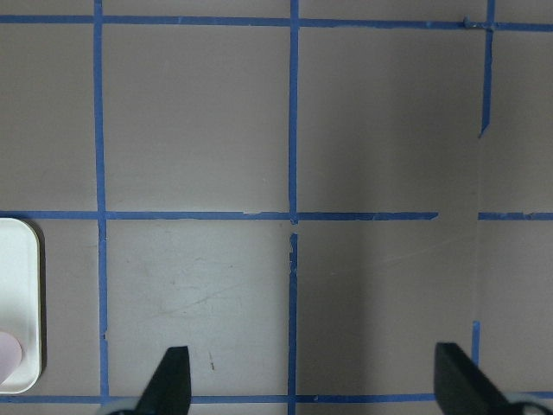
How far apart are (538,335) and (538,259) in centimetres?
10.2

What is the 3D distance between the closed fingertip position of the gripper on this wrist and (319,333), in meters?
0.377

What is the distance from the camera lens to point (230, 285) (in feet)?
1.683

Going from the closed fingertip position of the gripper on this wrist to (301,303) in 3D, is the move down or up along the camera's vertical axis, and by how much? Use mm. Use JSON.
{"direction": "down", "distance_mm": 65}

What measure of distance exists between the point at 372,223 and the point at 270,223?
132 millimetres

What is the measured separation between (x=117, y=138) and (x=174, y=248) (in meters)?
0.154

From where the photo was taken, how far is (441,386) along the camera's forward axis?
14.0cm

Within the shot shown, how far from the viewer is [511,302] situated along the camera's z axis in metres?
0.525

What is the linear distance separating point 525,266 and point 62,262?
0.596m

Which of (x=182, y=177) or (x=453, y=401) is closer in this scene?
(x=453, y=401)

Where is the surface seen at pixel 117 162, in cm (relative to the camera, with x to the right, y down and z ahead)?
(-20.0, -5.7, 49.9)

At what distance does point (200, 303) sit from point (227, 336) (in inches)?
2.17

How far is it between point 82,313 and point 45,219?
0.128m

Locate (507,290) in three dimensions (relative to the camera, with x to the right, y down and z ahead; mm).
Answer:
(300, 107, 524)

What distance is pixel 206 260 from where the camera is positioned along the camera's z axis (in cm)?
51.0

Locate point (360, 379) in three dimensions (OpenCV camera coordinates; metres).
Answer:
(0.107, 0.224, 0.525)

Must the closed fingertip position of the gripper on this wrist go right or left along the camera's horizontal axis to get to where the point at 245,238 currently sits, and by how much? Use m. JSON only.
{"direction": "left", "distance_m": 0.055}

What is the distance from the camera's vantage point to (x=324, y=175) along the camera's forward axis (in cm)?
50.7

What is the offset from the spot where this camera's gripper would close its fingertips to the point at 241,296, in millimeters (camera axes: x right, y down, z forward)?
(-60, 55, 354)

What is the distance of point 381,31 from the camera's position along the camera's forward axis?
49.8 centimetres

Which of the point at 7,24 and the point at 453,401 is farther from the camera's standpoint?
the point at 7,24

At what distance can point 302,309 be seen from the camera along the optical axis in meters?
0.518

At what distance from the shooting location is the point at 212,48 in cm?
49.3

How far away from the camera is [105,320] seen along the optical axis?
1.678ft

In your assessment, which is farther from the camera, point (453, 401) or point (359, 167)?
point (359, 167)
